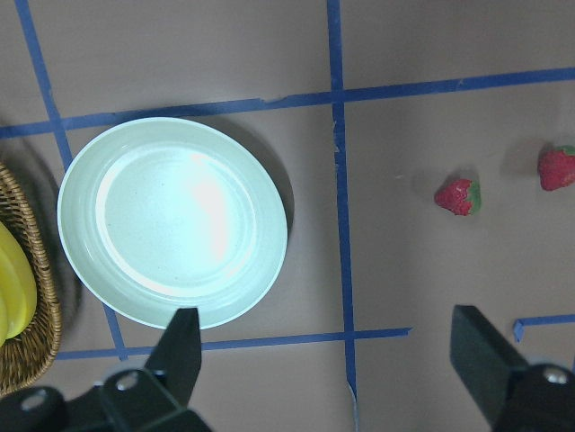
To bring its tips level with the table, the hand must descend 8.7 in.
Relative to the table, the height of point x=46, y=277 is 1.6 in.
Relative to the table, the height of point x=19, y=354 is 0.7 in.
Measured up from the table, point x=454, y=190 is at 0.9 in.
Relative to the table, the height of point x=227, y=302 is 0.7 in.
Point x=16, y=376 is 1.3 in above the table.
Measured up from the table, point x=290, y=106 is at 0.0 in.
